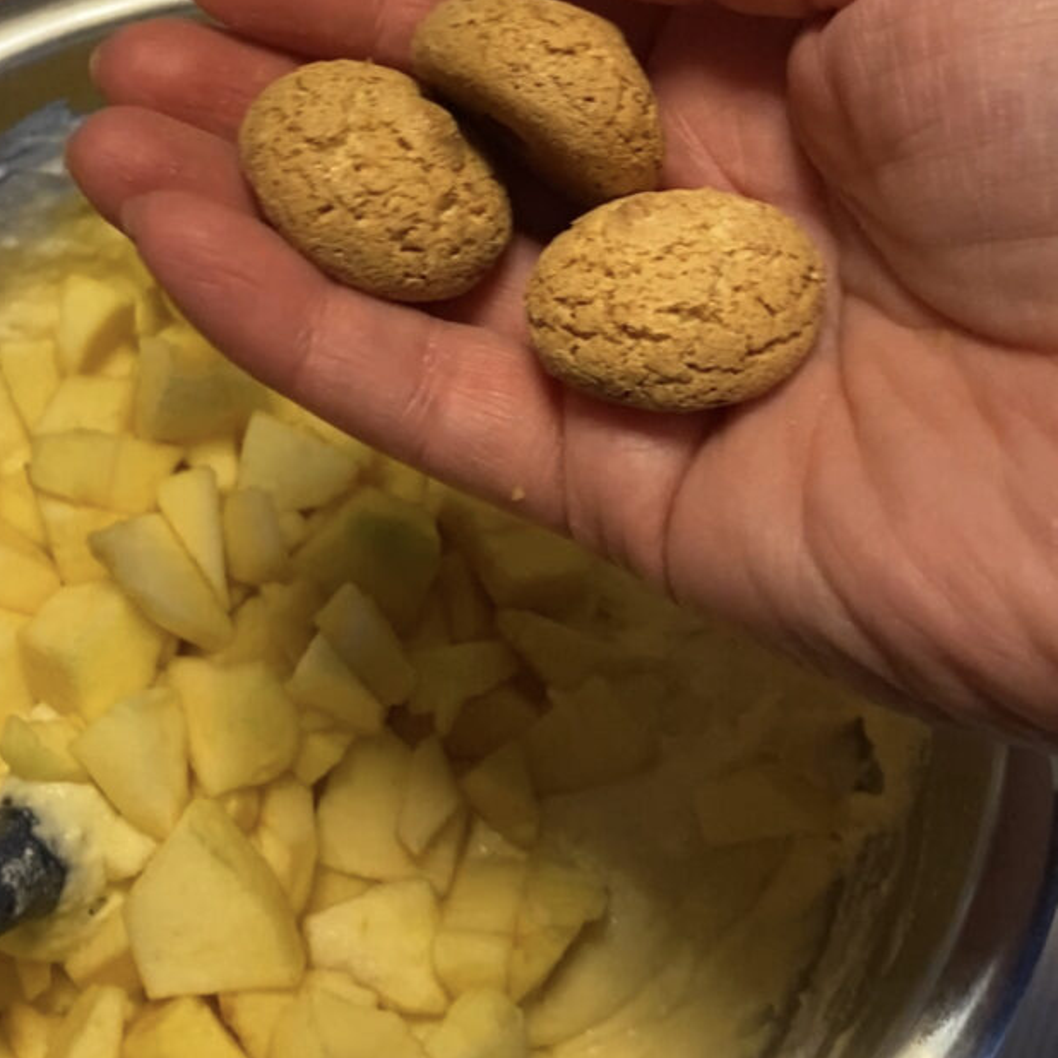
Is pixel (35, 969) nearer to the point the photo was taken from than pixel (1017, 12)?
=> no
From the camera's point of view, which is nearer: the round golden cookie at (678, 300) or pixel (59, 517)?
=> The nearer to the camera, of the round golden cookie at (678, 300) and pixel (59, 517), is the round golden cookie at (678, 300).
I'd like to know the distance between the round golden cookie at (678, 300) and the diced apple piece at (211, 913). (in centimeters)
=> The 3D distance between the round golden cookie at (678, 300) and the diced apple piece at (211, 913) comes to 11.3 cm.
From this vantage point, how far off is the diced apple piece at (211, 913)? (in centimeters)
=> The diced apple piece at (211, 913) is at a depth of 32.6 cm.
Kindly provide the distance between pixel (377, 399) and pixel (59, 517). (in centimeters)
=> The straight-line distance between pixel (377, 399) and pixel (59, 517) is 8.1 cm.
